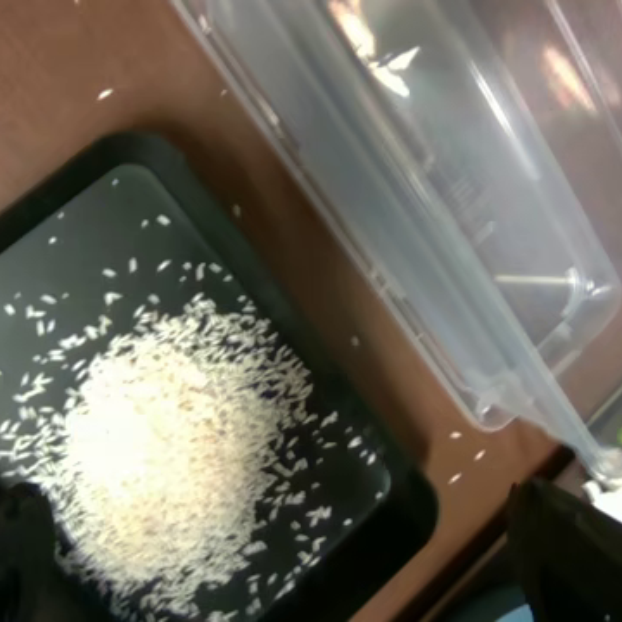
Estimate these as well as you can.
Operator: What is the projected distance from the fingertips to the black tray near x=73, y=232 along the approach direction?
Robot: approximately 7.7 inches
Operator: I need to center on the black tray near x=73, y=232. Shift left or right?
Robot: left
